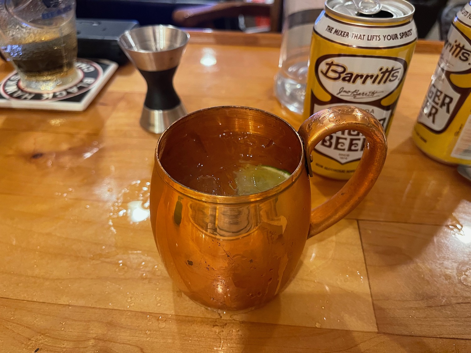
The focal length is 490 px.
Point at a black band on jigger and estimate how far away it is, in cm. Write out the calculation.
Location: (160, 89)
Endpoints: (157, 71), (164, 109)
Apparent span = √((164 - 157)² + (109 - 71)²) = 39 px
Actual span ≈ 3.1 cm
Distance from the camera = focal length · actual span / apparent span = 490 · 3.1 / 39 = 38.9 cm
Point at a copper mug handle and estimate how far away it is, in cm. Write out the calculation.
Location: (364, 168)
Endpoints: (336, 222), (351, 106)
Apparent span = √((351 - 336)² + (222 - 106)²) = 117 px
Actual span ≈ 5.9 cm
Distance from the camera = focal length · actual span / apparent span = 490 · 5.9 / 117 = 24.7 cm
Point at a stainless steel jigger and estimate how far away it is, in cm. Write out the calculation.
Location: (157, 71)
Endpoints: (152, 26), (163, 131)
Apparent span = √((163 - 152)² + (131 - 26)²) = 106 px
Actual span ≈ 8.5 cm
Distance from the camera = focal length · actual span / apparent span = 490 · 8.5 / 106 = 39.3 cm
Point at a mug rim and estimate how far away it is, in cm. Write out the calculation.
Location: (221, 197)
Endpoints: (155, 166), (303, 166)
Apparent span = 303 - 155 = 148 px
Actual span ≈ 6.6 cm
Distance from the camera = focal length · actual span / apparent span = 490 · 6.6 / 148 = 21.9 cm
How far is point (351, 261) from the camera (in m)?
0.293
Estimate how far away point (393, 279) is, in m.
0.283
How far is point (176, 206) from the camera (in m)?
0.223
